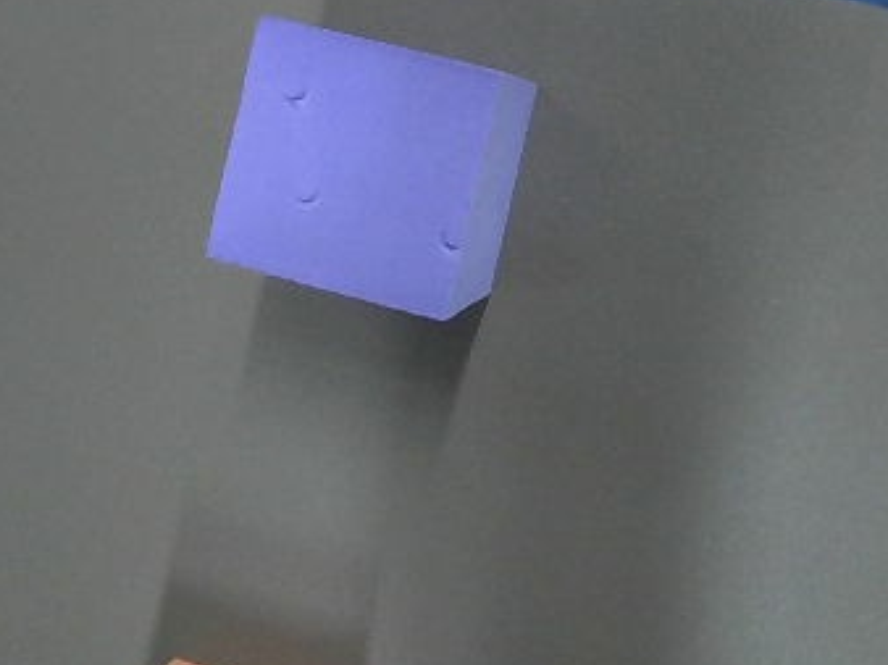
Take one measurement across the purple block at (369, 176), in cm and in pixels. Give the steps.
Real span ≈ 6.0 cm
Edges: (341, 296), (400, 48)
Span in pixels = √((400 − 341)² + (296 − 48)²) = 255 px
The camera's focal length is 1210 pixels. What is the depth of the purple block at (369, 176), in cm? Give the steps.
Distance = focal length × real span ÷ span in pixels = 1210 × 6.0 ÷ 255 = 28.5 cm
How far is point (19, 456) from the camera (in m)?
0.37
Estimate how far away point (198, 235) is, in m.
0.35
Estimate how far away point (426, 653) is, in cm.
34.5
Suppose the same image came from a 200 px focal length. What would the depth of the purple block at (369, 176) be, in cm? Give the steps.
Distance = focal length × real span ÷ span in pixels = 200 × 6.0 ÷ 255 = 4.7 cm
